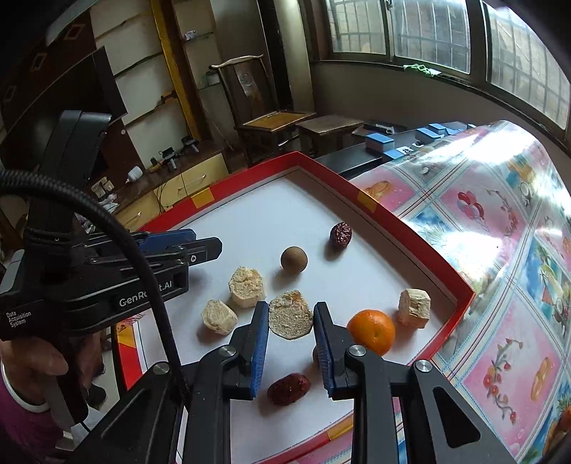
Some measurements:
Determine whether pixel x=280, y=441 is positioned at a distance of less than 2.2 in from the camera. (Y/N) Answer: N
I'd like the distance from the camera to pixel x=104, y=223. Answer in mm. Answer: 37
